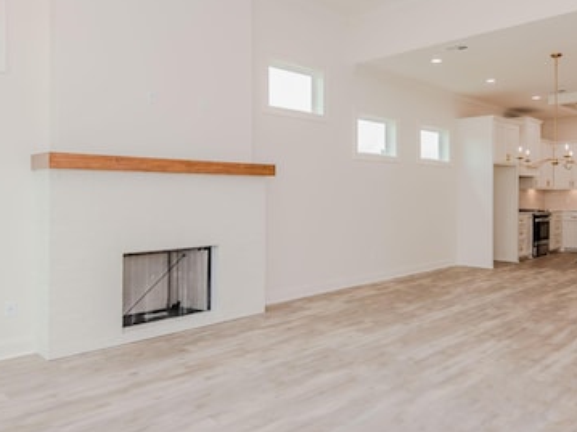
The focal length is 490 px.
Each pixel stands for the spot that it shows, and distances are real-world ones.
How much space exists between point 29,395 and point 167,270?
1846 mm

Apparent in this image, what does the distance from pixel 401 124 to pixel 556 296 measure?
11.1 feet

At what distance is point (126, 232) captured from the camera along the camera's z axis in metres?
4.56

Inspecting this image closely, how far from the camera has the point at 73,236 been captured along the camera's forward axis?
4268 millimetres

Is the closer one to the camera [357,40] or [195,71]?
[195,71]

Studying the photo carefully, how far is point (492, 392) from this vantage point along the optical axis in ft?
10.0

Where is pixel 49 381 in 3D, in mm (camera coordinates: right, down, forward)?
(-1599, 1127, 3709)

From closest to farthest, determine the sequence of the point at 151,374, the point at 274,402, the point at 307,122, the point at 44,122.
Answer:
the point at 274,402 → the point at 151,374 → the point at 44,122 → the point at 307,122

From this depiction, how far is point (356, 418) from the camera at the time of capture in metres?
2.84

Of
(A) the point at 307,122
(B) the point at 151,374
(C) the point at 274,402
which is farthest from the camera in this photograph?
(A) the point at 307,122

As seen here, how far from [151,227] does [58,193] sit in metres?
0.81

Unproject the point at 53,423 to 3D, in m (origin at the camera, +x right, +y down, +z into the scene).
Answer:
(-1.28, 1.16, 3.04)

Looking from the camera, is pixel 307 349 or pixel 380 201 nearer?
pixel 307 349

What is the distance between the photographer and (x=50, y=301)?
4190 mm

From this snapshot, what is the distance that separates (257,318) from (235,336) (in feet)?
2.10

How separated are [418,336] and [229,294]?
197 centimetres

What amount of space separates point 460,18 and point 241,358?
4.17 metres

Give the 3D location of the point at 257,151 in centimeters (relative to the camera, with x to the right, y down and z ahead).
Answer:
(-32, -74, 575)

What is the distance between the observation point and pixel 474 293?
606 cm

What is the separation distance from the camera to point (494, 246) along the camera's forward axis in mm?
8903

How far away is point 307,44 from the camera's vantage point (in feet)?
20.2

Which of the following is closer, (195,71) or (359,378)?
(359,378)

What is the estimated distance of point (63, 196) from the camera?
4214 mm
